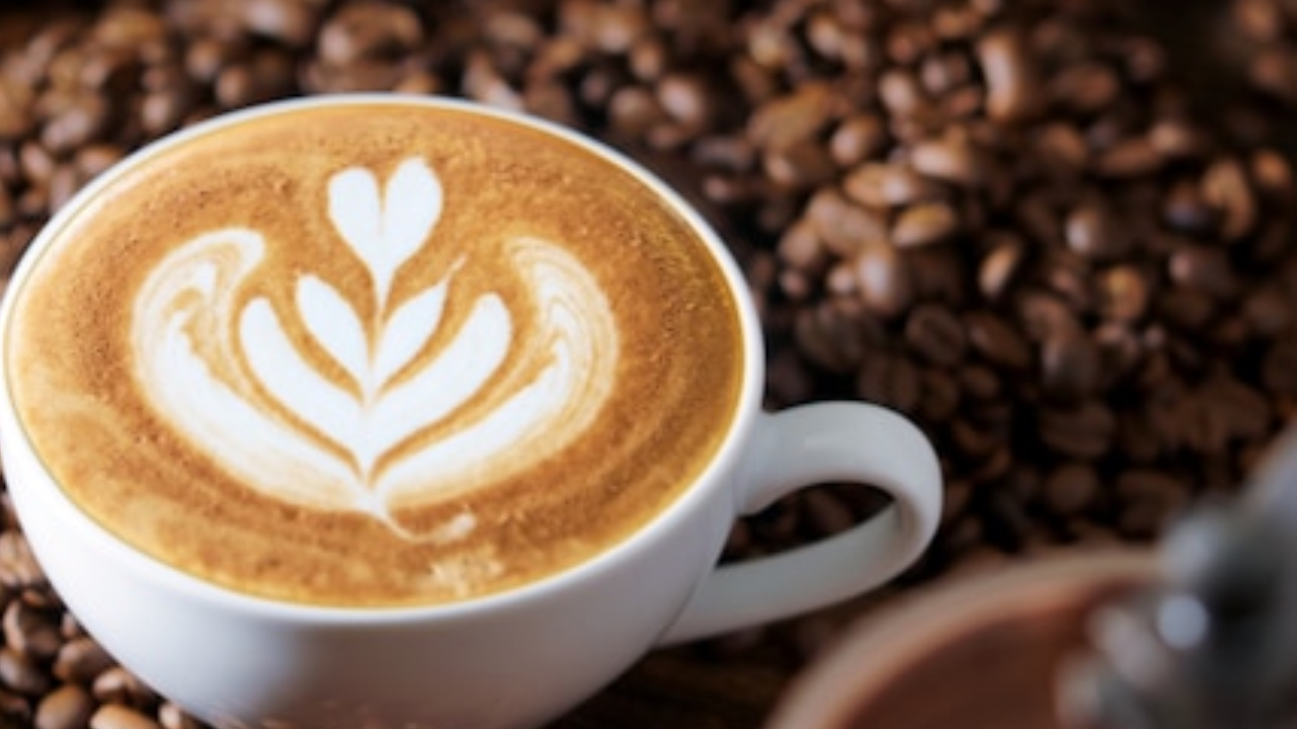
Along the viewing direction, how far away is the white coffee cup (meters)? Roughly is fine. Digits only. 0.42
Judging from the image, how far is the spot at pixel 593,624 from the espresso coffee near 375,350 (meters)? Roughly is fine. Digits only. 0.05
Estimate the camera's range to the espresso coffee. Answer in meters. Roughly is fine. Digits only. 0.45
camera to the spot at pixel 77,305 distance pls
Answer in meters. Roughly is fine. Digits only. 0.45
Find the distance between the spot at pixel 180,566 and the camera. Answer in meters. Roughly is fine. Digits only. 0.42
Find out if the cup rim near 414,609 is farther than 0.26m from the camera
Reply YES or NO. YES
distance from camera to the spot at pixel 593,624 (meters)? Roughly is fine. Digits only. 0.43
